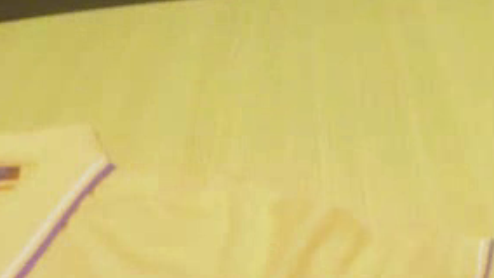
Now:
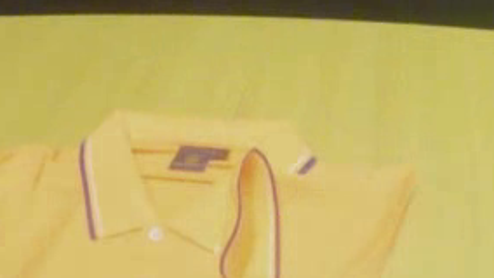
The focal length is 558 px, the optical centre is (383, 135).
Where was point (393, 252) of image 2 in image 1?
out of view
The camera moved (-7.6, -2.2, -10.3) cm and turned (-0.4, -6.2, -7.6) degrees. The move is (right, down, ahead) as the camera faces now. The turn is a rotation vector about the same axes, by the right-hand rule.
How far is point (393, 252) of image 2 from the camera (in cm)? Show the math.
Same point in image 1: out of view, so can't triangulate
Depth ≈ 35.6 cm
